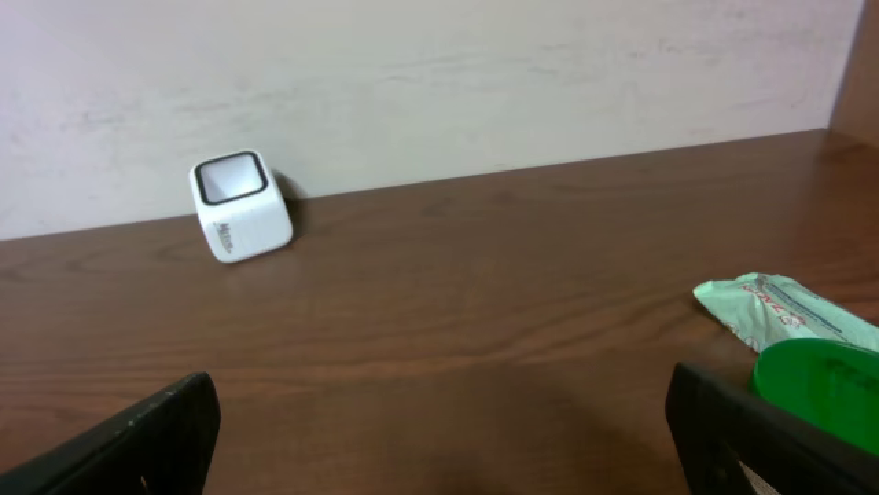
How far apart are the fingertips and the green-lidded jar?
The green-lidded jar is 19.1 cm away.
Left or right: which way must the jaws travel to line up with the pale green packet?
Right, I think.
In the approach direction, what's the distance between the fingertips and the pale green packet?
About 17.9 cm.
